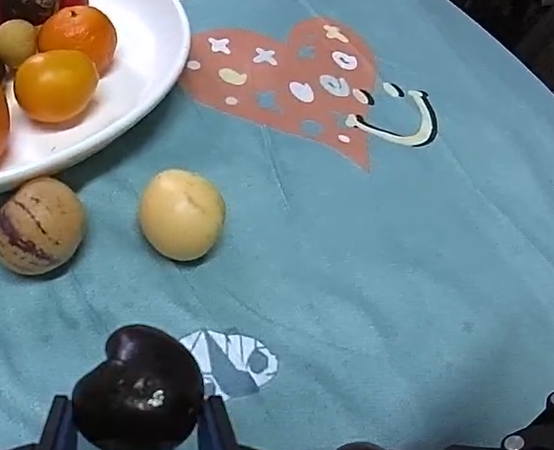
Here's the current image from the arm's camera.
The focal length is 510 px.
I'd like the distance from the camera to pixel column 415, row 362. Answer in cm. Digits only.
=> 22.6
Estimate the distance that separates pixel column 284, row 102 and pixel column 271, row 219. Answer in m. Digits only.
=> 0.089
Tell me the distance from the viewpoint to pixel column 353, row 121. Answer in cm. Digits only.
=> 31.6
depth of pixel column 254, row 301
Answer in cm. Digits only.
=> 22.2
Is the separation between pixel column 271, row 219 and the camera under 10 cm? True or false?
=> false
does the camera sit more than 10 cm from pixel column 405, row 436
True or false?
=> true
